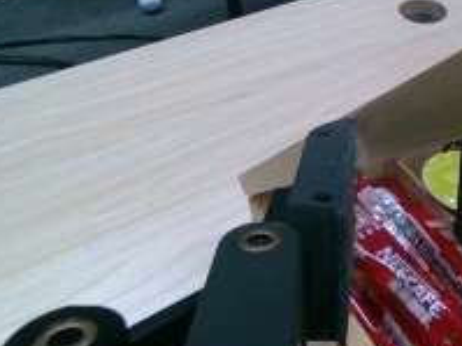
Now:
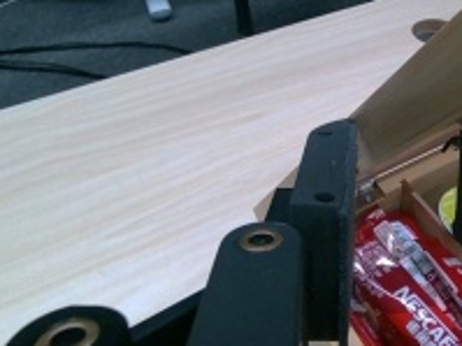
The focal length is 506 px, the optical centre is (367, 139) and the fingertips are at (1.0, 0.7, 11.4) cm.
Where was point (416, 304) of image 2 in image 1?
[398, 264]
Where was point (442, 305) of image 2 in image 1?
[425, 266]
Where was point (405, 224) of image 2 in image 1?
[388, 189]
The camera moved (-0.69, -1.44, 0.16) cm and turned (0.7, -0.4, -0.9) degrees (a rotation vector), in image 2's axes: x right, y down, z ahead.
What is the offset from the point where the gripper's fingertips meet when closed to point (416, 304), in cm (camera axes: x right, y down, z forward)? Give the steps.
Same point in image 1: (398, 264)
Lens distortion: small
Corrected for the turn = (398, 264) rotated by (-0.7, 0.4, 0.9) degrees = (400, 271)
Disparity in y = 271 − 304 = -33 px
Pixels from centre = 271 − 139 = 132 px
Depth = (focal length × move down − pixels from centre × move ahead) ÷ disparity = (506 × (-1.44) − 132 × 0.16) ÷ (-33) = (-728.64 − 21.12) ÷ (-33) = -749.76 ÷ (-33) = 22.7 cm
Right of the camera = (x − centre x) × depth ÷ focal length = (416 − 367) × 22.7 ÷ 506 = 2.2 cm
Down from the camera = (y − centre y) × depth ÷ focal length = (304 − 139) × 22.7 ÷ 506 = 7.4 cm
Offset = (right, down, depth) − fingertips = (2.2, 7.4, 22.7) − (1.0, 0.7, 11.4) = (1.2, 6.7, 11.3) cm
Would the fingertips close on that exact spot? no
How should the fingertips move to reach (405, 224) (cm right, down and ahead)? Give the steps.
Same point in image 1: (388, 189)
Lens distortion: small
Corrected for the turn = (388, 189) rotated by (-0.7, 0.4, 0.9) degrees = (391, 196)
Disparity in y = 196 − 224 = -28 px
Pixels from centre = 196 − 139 = 57 px
Depth = (focal length × move down − pixels from centre × move ahead) ÷ disparity = (506 × (-1.44) − 57 × 0.16) ÷ (-28) = (-728.64 − 9.12) ÷ (-28) = -737.76 ÷ (-28) = 26.3 cm
Right of the camera = (x − centre x) × depth ÷ focal length = (405 − 367) × 26.3 ÷ 506 = 2.0 cm
Down from the camera = (y − centre y) × depth ÷ focal length = (224 − 139) × 26.3 ÷ 506 = 4.4 cm
Offset = (right, down, depth) − fingertips = (2.0, 4.4, 26.3) − (1.0, 0.7, 11.4) = (1.0, 3.7, 14.9) cm
Would the fingertips close on that exact spot? no
